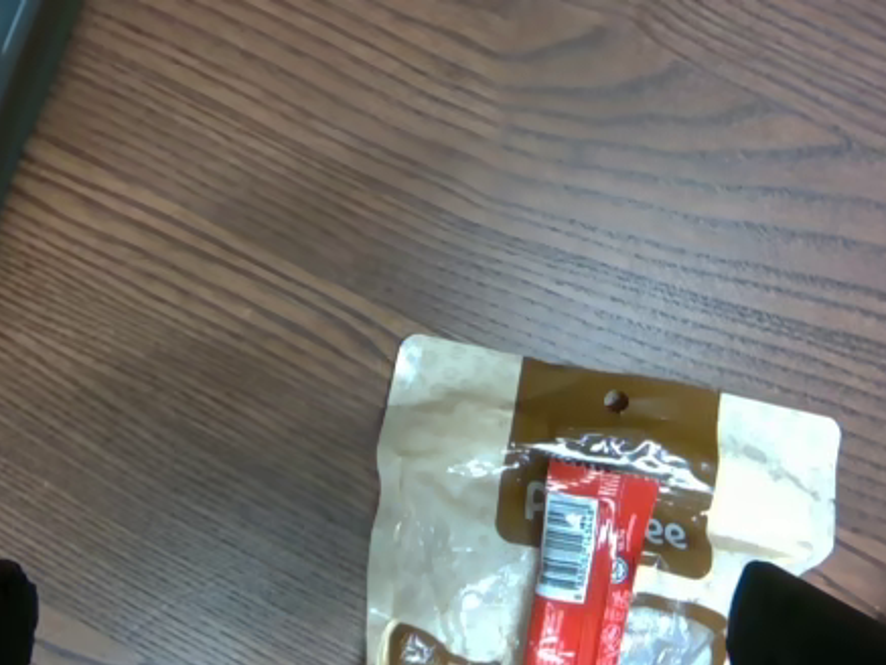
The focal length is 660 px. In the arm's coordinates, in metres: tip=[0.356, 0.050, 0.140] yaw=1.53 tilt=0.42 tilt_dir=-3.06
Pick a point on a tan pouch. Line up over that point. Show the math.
Tan pouch: at (493, 408)
Going straight down, the gripper lands at: (389, 443)
Gap right in the picture ≈ 0.037 m
Gap up in the picture ≈ 0.015 m
Picture right, in the arm's axes = (cos(yaw), sin(yaw)) = (cos(1.53), sin(1.53)) = (0.041, 0.999)
Picture up, in the arm's axes = (-sin(yaw), cos(yaw)) = (-0.999, 0.041)
Move = gap right × picture right + gap up × picture up = 0.037 × (0.041, 0.999) + 0.015 × (-0.999, 0.041) = (-0.013, 0.038) m
Target = tip + move = (0.356, 0.050) + (-0.013, 0.038) = (0.343, 0.088) m
Length of the move = √((-0.013)² + 0.038²) = 0.040 m
Lined up already (within 0.02 m)? 0.040 ≥ 0.02, so no
